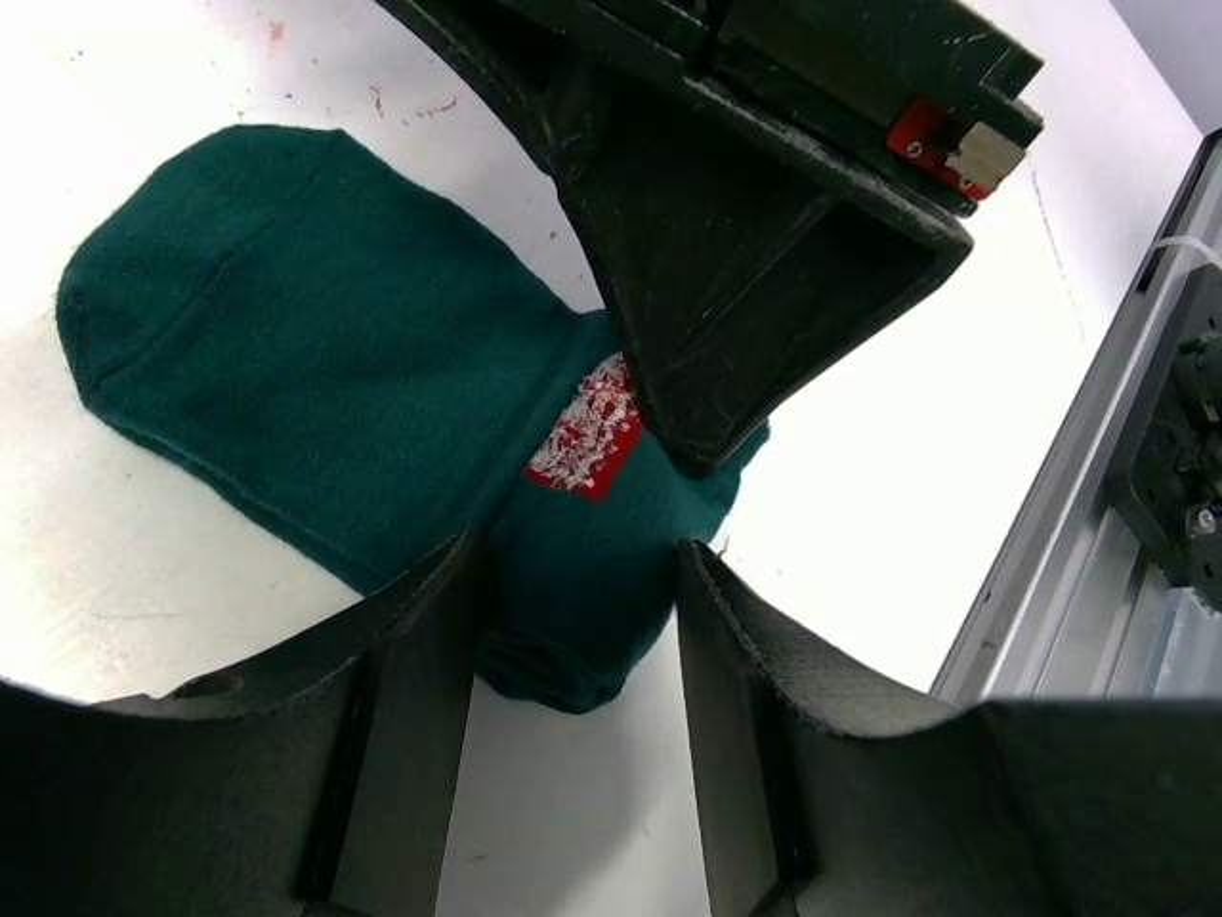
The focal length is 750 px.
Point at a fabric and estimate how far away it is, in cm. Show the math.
Location: (294, 323)
Edge pixels: (123, 207), (666, 576)
Size in the image = sqrt((666 - 123)**2 + (576 - 207)**2) = 657 px
Physical size ~ 13.2 cm
Depth = focal length * physical size / size in the image = 750 * 13.2 / 657 = 15.1 cm
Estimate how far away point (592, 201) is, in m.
0.124
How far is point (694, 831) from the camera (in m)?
0.173
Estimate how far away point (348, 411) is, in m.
0.157
